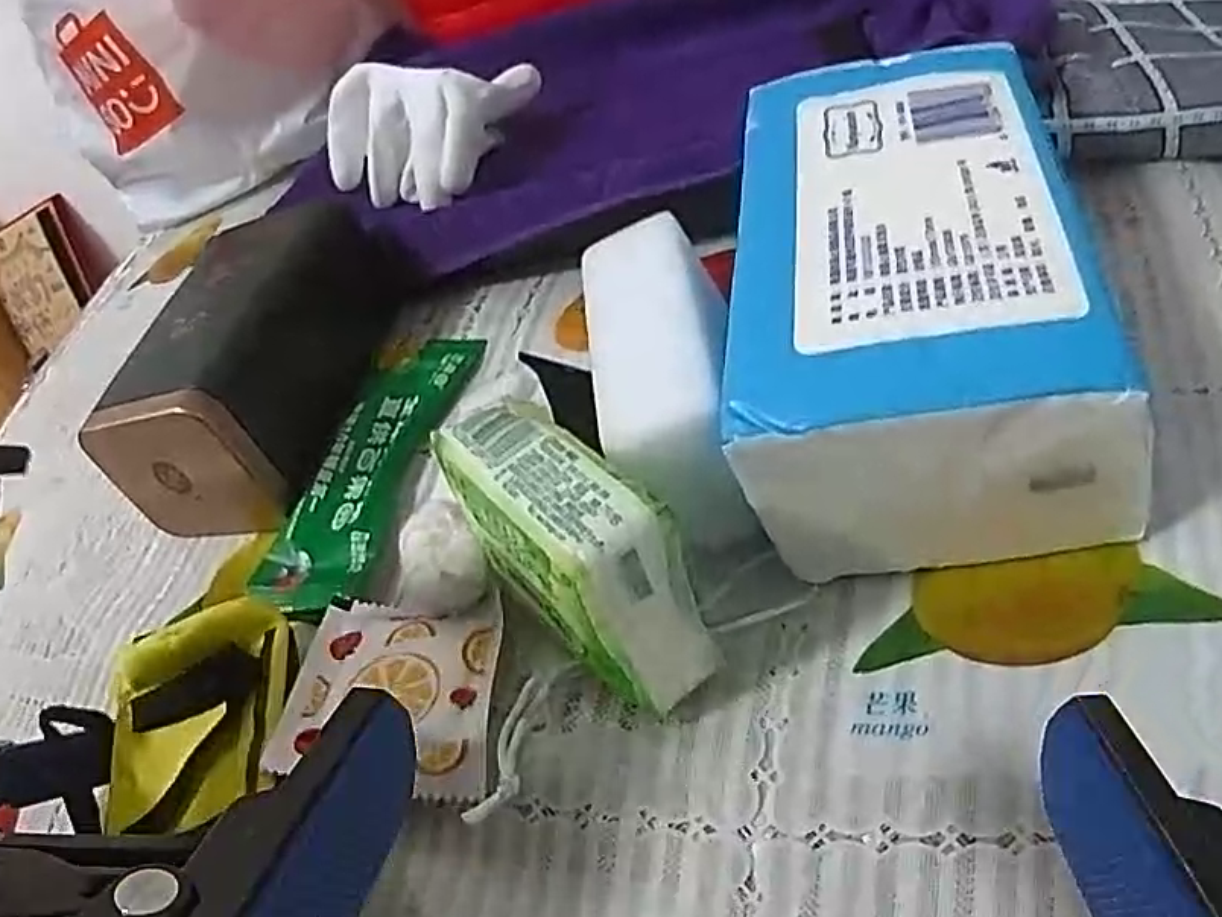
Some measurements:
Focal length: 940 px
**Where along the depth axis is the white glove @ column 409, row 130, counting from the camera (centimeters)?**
Looks like 42.1 cm.

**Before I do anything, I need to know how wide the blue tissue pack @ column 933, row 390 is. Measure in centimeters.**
Around 8.5 cm, I'd say.

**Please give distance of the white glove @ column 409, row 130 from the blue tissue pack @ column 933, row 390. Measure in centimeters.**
Close to 34.3 cm.

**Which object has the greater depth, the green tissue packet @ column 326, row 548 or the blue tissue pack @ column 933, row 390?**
It would be the green tissue packet.

